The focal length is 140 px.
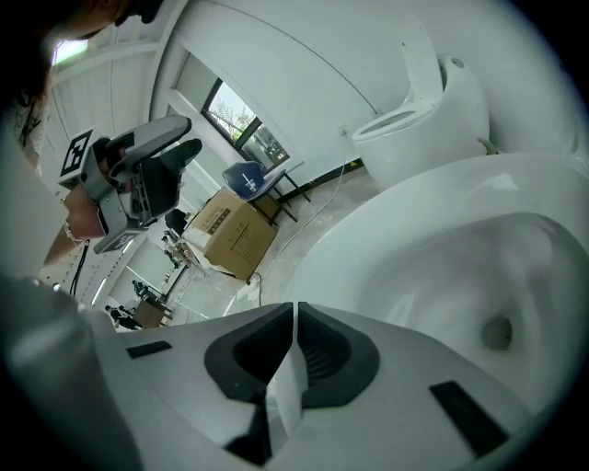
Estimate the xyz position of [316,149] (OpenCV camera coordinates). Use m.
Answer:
(0.219, -0.861, 1.281)

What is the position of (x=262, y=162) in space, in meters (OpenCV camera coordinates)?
(-0.491, -1.108, 1.983)

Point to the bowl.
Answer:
[460,275]

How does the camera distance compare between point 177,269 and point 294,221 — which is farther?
point 177,269

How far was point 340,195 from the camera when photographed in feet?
3.676

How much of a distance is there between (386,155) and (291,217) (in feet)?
3.026

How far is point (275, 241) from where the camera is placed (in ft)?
4.297

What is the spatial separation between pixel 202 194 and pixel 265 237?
2.287m

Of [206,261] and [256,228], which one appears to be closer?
[206,261]

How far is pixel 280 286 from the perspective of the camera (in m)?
0.864

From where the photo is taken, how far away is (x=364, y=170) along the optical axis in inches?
44.92

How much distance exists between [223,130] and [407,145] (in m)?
2.272

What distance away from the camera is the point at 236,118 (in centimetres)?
149.4

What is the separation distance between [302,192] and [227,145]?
55.24 inches

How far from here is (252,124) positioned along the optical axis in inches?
59.01

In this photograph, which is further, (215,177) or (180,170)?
(215,177)

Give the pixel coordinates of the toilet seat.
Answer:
(399,120)

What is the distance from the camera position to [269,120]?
117.7 cm

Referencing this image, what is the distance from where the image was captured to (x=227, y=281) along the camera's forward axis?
142.5cm
